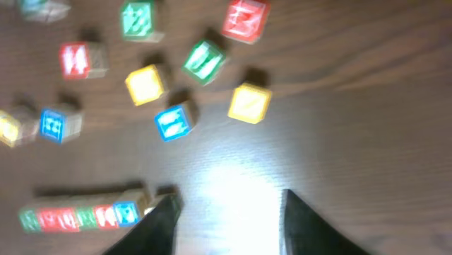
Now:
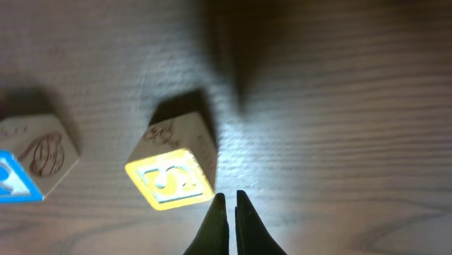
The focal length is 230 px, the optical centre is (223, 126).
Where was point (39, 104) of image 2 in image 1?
[140, 187]
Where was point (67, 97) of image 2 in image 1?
[150, 184]
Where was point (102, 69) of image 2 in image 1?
[163, 174]
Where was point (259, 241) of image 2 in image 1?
on the gripper
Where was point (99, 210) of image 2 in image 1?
hidden
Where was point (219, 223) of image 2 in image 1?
on the gripper
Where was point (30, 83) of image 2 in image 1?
[138, 180]
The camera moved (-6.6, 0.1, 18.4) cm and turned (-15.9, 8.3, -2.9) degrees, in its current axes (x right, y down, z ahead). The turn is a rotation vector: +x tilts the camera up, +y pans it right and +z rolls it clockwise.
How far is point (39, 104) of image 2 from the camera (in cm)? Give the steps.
Match in image 1: (140, 187)
Lens distortion: small
Corrected for the turn = (140, 187) rotated by (15.9, -8.3, 2.9) degrees = (102, 118)
Disparity in x = 102 - 39 = 63 px
Pixels from centre = 102 - 223 = -121 px
Depth = (focal length × move right - pixels from centre × move ahead) / disparity = (230 × (-6.6) - (-121) × 18.4) / 63 = (-1518 - (-2226.4)) / 63 = 708.4 / 63 = 11.2 cm
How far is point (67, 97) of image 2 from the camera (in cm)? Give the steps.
Match in image 1: (150, 184)
Lens distortion: small
Corrected for the turn = (150, 184) rotated by (15.9, -8.3, 2.9) degrees = (113, 116)
Disparity in x = 113 - 67 = 46 px
Pixels from centre = 113 - 223 = -110 px
Depth = (focal length × move right - pixels from centre × move ahead) / disparity = (230 × (-6.6) - (-110) × 18.4) / 46 = (-1518 - (-2024)) / 46 = 506 / 46 = 11.0 cm
